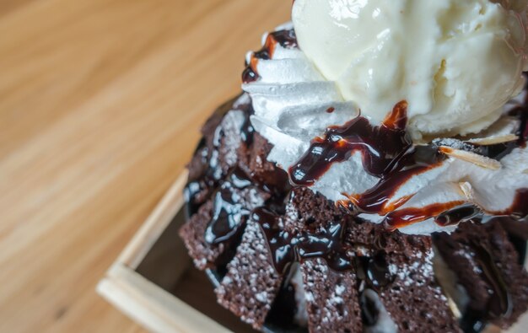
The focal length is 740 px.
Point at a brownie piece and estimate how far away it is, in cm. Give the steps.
Pixel: (222, 221)
Opposite edges: (194, 262), (249, 179)
Apparent size = √((249 − 194)² + (262 − 179)²) = 100 px
Physical size ≈ 3.0 cm
Depth = focal length × physical size ÷ apparent size = 740 × 3.0 ÷ 100 = 22.2 cm
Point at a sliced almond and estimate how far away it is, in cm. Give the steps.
Pixel: (471, 158)
Opposite edges: (439, 147), (501, 166)
Apparent size = √((501 − 439)² + (166 − 147)²) = 65 px
Physical size ≈ 1.6 cm
Depth = focal length × physical size ÷ apparent size = 740 × 1.6 ÷ 65 = 18.2 cm
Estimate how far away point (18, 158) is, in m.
0.298
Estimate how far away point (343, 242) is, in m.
0.204
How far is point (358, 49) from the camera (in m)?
0.179
